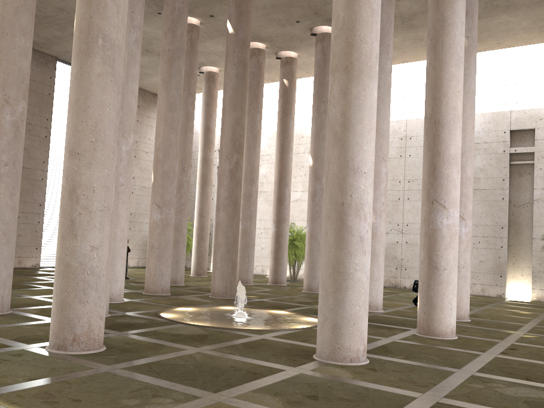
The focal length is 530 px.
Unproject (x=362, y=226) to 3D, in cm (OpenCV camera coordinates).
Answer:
(142, 36, 833)

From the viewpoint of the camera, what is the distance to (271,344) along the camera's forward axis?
9.36 metres

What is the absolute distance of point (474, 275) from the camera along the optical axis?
2385cm

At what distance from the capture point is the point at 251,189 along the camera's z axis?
22.8 m

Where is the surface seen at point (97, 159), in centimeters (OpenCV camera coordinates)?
(-265, -68, 801)

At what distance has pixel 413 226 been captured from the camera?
25.6 metres

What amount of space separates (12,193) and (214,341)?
554cm

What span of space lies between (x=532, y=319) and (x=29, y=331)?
44.8ft

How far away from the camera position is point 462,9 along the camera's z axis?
11.8 metres

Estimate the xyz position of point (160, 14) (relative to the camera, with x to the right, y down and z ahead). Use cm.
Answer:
(-437, -742, 2079)

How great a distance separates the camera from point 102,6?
814 centimetres

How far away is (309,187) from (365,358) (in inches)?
513

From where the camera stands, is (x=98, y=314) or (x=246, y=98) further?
(x=246, y=98)

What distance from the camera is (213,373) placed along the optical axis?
23.2ft

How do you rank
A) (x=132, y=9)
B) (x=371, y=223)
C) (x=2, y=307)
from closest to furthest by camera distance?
(x=371, y=223), (x=2, y=307), (x=132, y=9)

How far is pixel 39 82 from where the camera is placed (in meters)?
25.6

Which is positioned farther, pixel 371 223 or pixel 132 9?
pixel 132 9

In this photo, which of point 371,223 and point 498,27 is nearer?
point 371,223

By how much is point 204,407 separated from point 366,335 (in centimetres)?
354

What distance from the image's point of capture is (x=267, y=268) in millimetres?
29735

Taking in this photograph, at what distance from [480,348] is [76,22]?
920 cm

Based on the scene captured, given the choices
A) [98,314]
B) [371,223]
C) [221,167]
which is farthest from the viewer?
[221,167]

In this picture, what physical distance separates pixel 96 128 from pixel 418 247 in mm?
20047
